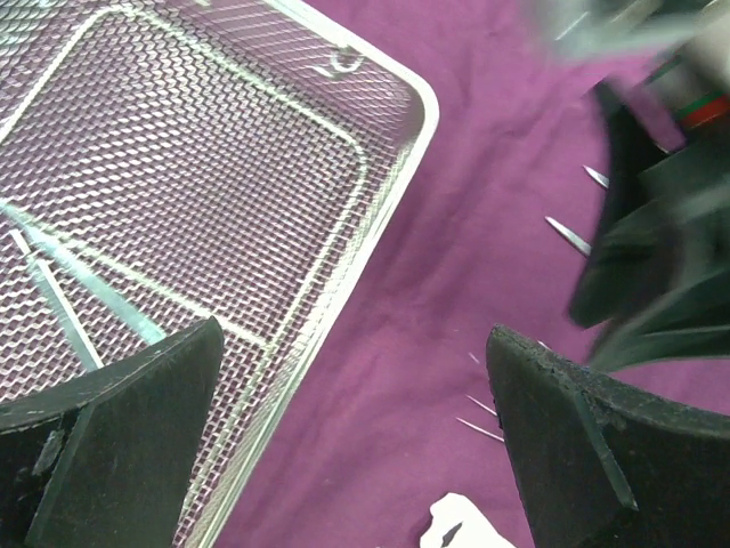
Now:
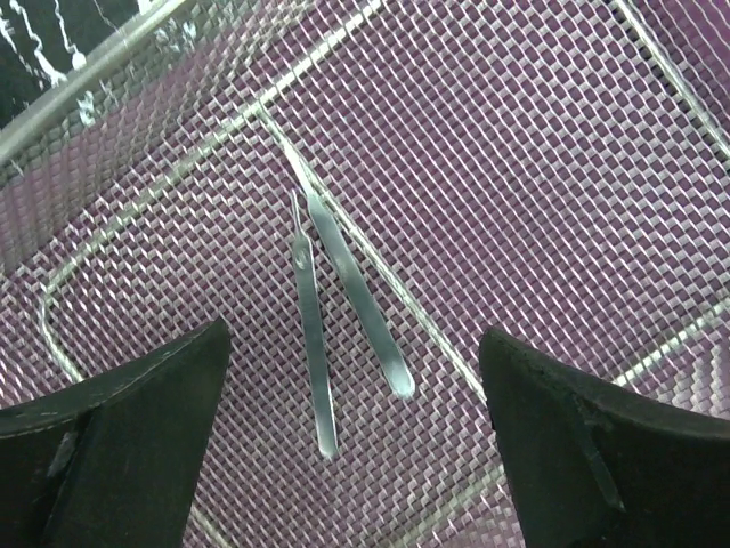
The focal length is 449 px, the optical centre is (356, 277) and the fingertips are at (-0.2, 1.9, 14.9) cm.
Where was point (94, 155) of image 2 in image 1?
out of view
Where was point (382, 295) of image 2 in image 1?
[144, 296]
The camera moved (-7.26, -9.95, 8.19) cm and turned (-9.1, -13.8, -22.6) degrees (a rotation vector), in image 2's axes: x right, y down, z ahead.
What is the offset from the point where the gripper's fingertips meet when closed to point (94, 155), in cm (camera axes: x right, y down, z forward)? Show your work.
Same point in image 1: out of view, so can't triangulate
Estimated depth: about 18.3 cm
Right of the camera = (x - centre x) * depth / focal length = (94 - 356) * 18.3 / 449 = -10.7 cm
Down from the camera = (y - centre y) * depth / focal length = (155 - 277) * 18.3 / 449 = -5.0 cm
From the fingertips = (right, down, depth) - fingertips = (-10.7, -5.0, 18.3) - (-0.2, 1.9, 14.9) = (-10.5, -6.9, 3.4) cm
Between the fingers? no
